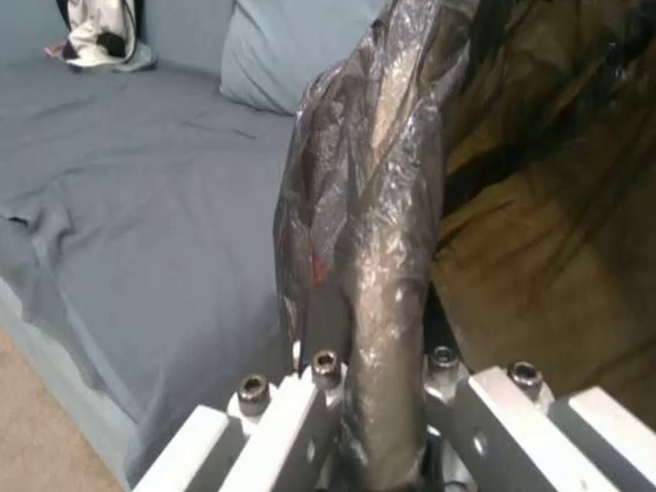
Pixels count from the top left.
camera-to-spot at (x=182, y=159) minus camera-to-spot at (x=203, y=339)? 291mm
The spot at (x=34, y=44): how much farther than the spot at (x=296, y=60)? 372mm
The spot at (x=192, y=385) or the spot at (x=250, y=168): which one is nearer the camera? the spot at (x=192, y=385)
Say the depth of the spot at (x=306, y=64). 790mm
I want to know how far the spot at (x=192, y=385) is from the spot at (x=34, y=44). 1292mm
Let me check the distance from the spot at (x=306, y=64) to the spot at (x=296, y=60). 24mm
